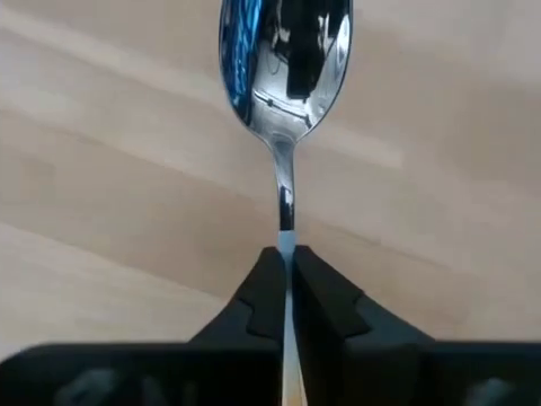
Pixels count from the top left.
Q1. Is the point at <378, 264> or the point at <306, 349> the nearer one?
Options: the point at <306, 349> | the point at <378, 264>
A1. the point at <306, 349>

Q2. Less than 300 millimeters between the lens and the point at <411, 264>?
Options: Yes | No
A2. Yes

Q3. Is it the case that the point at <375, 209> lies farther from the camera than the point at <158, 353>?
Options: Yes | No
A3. Yes

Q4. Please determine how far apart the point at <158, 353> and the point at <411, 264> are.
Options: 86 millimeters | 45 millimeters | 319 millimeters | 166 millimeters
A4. 166 millimeters

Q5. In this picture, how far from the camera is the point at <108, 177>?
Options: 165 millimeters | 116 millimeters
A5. 165 millimeters

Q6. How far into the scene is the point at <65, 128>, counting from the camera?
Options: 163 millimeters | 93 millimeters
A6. 163 millimeters

